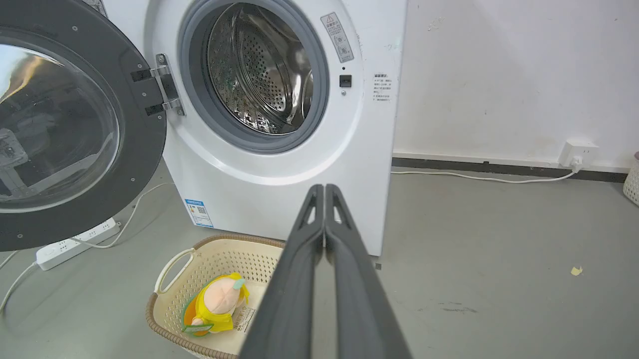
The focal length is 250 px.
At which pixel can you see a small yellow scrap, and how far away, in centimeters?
(575, 271), 60.1 centimeters

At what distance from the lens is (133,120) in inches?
20.00

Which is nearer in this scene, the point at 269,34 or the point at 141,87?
the point at 141,87

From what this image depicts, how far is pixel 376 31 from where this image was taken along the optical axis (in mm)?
384

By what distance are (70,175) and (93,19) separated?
28.3cm

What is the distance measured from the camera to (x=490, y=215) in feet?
2.621

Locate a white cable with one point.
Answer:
[493, 179]

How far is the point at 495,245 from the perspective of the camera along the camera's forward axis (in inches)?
27.53

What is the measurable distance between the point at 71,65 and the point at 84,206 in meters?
0.274

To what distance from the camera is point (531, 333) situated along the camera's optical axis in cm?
49.6

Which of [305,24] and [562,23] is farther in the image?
[562,23]

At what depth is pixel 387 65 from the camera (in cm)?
40.6

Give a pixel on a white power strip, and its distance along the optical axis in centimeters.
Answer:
(74, 245), 77.8 centimeters

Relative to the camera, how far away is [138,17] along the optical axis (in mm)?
481

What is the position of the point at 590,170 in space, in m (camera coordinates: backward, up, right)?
(-0.866, 0.020, 1.018)

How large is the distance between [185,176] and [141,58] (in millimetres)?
318

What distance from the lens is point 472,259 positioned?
0.666m

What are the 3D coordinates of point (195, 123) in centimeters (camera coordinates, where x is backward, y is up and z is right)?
(-60.5, 13.1, -30.4)

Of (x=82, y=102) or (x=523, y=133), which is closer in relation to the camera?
(x=82, y=102)

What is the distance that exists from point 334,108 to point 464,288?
54.4 cm
